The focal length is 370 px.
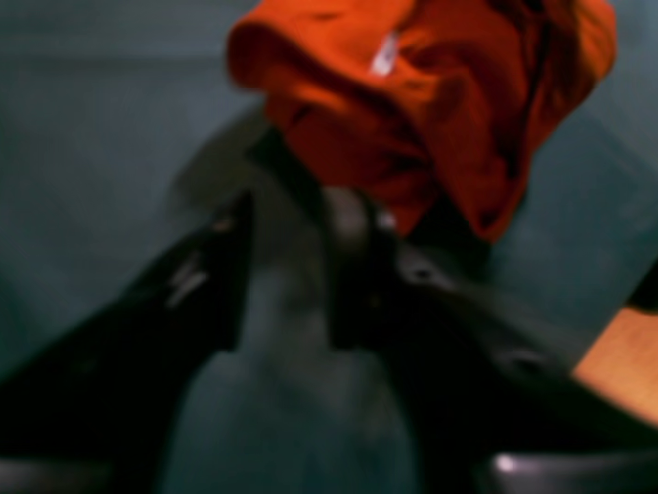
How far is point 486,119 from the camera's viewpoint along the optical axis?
0.223m

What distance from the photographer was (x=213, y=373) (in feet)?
0.640

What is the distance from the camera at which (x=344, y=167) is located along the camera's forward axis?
0.221 meters

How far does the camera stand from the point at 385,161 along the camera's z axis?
22.0cm

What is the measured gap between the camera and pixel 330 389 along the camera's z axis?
201mm

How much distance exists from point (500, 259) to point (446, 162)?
72mm

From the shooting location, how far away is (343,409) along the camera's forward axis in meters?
0.199

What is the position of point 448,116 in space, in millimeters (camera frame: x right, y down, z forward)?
(64, -70, 206)

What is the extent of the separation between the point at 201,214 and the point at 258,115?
7.6cm

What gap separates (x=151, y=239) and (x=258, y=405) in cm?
11.1

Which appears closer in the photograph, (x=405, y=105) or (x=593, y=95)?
(x=405, y=105)

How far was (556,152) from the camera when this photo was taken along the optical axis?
0.861 feet

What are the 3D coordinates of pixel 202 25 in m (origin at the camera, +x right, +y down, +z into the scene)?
(-0.088, -0.153, 0.252)

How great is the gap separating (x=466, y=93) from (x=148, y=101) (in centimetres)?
19.2

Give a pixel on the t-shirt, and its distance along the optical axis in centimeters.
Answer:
(424,102), 19.9 centimeters

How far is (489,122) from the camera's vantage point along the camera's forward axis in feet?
0.740

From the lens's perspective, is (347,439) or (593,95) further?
(593,95)
